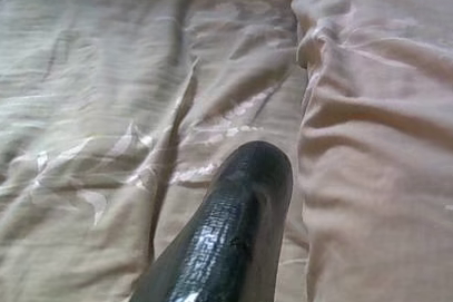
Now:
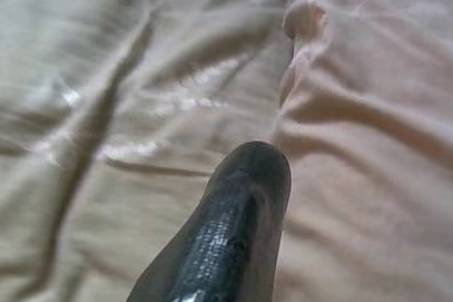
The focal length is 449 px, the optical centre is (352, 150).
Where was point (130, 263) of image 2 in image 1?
hidden
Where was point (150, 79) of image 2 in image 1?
[201, 118]
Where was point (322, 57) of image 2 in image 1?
[324, 76]
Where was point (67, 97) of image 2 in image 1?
[143, 140]
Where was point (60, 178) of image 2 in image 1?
[148, 199]
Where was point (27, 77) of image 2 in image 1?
[112, 130]
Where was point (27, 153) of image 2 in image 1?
[122, 184]
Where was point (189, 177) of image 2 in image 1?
hidden
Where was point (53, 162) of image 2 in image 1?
[142, 187]
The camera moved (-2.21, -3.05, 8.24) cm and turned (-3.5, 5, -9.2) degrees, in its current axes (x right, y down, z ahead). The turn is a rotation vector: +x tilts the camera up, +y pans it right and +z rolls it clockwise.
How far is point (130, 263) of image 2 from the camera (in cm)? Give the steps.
Match in image 1: hidden, so can't triangulate
Depth ≈ 28.5 cm
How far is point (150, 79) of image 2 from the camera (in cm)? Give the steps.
Match in image 1: (201, 118)
Lens distortion: small
Corrected for the turn = (201, 118) rotated by (3.5, -5, 9.2) degrees = (164, 61)
Disparity in y = 61 - 79 = -18 px
Pixels from centre = 61 - 150 = -89 px
Depth = (focal length · move down - pixels from centre · move ahead) / disparity = (449 · (-3.05) - (-89) · 8.24) / (-18) = (-1369.45 - (-733.36)) / (-18) = -636.09 / (-18) = 35.3 cm
